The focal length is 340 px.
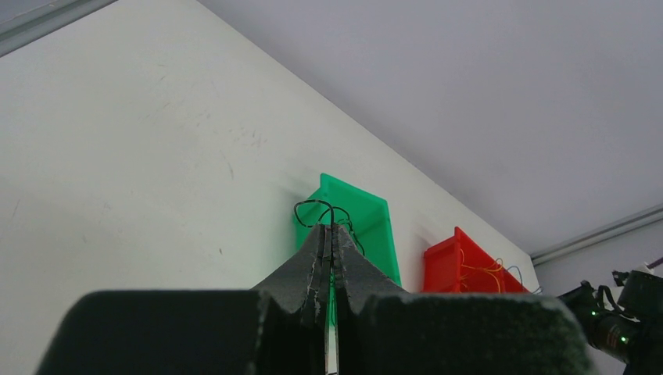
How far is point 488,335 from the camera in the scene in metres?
0.031

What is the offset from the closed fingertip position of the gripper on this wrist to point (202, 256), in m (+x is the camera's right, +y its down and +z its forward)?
(-0.147, 0.054, 0.229)

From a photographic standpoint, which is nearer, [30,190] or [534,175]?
[30,190]

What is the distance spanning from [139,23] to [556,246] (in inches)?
43.52

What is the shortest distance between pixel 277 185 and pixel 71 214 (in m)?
0.252

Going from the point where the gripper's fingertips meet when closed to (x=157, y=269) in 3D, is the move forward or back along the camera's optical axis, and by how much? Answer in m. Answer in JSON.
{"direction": "forward", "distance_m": 0.193}

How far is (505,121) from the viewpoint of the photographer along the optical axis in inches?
28.18

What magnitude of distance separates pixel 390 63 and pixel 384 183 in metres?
0.238

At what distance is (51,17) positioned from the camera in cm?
43.6

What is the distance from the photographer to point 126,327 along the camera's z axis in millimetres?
32

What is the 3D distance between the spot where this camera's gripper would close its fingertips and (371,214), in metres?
0.369

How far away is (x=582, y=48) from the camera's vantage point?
1.965 ft

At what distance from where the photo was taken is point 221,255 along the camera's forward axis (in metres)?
0.393

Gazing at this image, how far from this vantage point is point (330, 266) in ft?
0.317

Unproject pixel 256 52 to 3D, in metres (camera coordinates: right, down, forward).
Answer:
(-0.154, -0.271, 0.660)

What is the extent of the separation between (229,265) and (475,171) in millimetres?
640

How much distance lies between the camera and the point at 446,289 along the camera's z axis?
0.532m

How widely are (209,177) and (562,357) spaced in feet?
1.475

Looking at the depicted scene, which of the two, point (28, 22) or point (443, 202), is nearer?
point (28, 22)

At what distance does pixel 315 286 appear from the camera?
0.082 meters

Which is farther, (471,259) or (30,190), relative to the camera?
(471,259)

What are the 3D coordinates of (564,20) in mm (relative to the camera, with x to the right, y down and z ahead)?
(392, -293, 573)

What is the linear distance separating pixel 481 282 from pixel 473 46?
43.6 cm

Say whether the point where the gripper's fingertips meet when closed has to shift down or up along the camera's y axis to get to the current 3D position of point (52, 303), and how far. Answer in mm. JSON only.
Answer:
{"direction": "down", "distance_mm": 74}

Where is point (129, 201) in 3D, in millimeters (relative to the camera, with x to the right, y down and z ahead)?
(-221, 11, 360)

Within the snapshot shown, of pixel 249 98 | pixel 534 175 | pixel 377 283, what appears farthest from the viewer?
pixel 534 175

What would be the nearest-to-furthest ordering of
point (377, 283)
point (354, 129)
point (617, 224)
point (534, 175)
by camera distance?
point (377, 283), point (354, 129), point (534, 175), point (617, 224)
